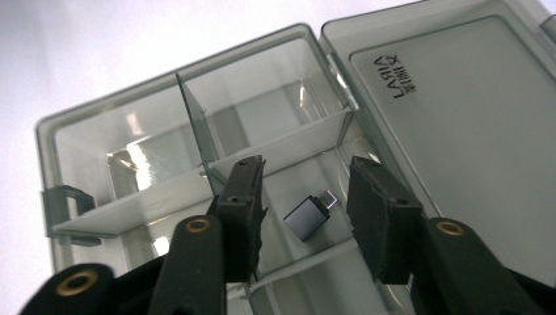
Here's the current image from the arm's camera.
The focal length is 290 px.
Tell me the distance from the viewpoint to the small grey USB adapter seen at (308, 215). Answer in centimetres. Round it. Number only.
14
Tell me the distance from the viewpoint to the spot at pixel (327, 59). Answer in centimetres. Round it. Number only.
13
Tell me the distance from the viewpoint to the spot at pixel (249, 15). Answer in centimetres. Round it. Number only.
19
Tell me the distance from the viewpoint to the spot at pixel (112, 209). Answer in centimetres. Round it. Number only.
11
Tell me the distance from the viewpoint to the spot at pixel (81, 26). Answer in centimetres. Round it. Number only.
19
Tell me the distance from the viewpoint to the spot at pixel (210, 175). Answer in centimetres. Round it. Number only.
11
